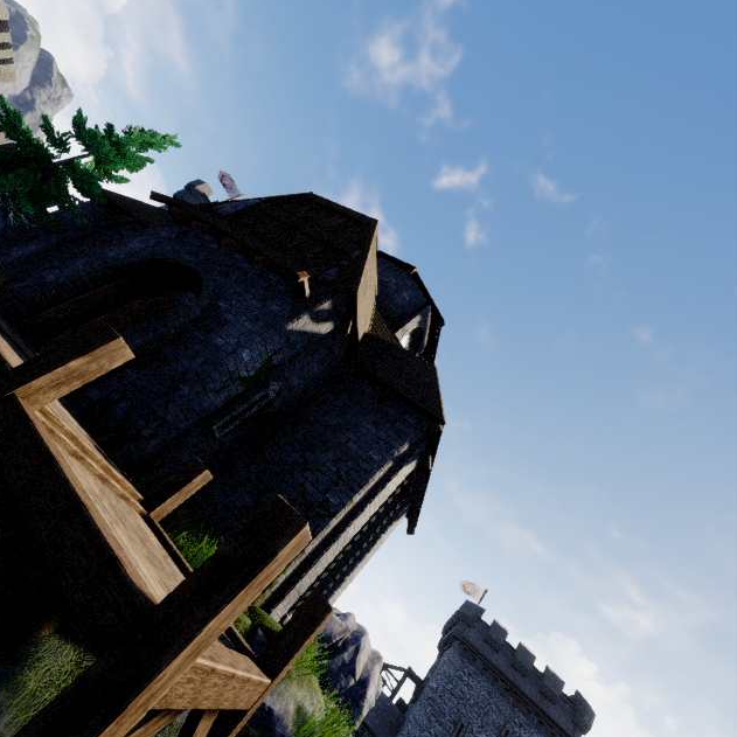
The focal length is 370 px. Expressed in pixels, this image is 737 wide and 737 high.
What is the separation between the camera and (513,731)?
29206 millimetres

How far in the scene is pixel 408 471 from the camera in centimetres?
1054

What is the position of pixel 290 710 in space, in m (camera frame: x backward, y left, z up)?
(-5.65, 1.20, -5.19)

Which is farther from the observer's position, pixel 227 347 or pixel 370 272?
pixel 370 272

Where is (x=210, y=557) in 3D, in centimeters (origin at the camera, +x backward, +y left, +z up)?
(-255, 108, -129)

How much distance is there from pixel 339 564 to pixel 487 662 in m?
30.4

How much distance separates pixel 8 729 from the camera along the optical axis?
350cm

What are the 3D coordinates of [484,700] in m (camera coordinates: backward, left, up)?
(-30.49, -9.42, -27.15)

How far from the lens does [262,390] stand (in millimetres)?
8850

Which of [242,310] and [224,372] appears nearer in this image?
[224,372]

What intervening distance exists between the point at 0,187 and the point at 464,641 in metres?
41.9

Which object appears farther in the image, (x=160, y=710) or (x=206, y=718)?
(x=206, y=718)

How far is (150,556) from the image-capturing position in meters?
4.09

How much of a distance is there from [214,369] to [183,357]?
76cm

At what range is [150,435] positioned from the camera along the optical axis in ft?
22.4

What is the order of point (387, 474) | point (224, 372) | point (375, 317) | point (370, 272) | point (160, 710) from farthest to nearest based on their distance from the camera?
point (375, 317) → point (370, 272) → point (387, 474) → point (224, 372) → point (160, 710)

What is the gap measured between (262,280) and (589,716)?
41.0m

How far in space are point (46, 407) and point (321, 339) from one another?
6.31 metres

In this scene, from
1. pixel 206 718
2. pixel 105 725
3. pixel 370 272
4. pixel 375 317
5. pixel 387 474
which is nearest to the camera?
pixel 105 725

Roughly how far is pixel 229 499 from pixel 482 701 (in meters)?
34.9

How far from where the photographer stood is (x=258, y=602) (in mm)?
7383

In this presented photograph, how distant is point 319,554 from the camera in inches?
331

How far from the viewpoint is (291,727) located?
560 cm
